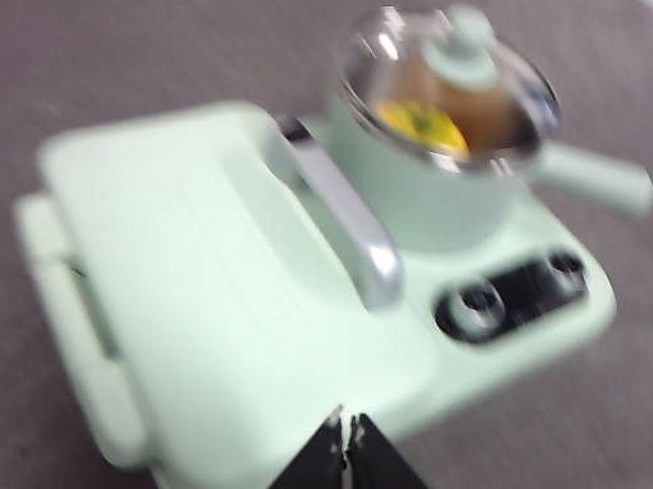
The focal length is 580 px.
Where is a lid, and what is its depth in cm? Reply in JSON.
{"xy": [430, 80], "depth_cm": 38.6}
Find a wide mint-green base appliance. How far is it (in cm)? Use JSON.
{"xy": [229, 299], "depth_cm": 33.4}
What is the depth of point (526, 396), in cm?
43.8
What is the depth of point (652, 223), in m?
0.594
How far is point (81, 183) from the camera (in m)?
0.365
